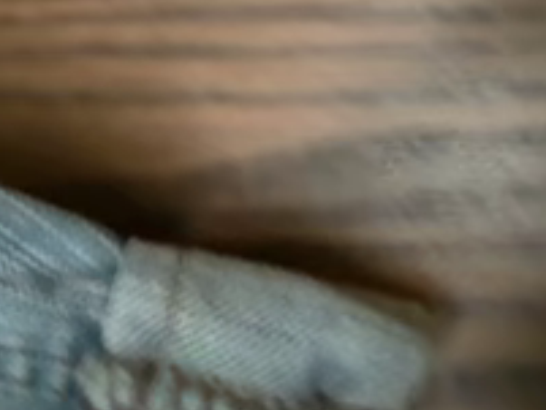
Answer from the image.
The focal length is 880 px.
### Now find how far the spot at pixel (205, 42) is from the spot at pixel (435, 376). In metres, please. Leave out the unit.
0.050

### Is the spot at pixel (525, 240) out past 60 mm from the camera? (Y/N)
Y

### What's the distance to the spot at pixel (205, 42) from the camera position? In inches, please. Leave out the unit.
4.4

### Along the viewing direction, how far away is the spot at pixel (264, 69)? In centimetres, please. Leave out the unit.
10.9

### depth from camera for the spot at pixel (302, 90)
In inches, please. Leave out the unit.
4.3

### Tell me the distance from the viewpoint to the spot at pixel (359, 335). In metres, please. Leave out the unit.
0.100

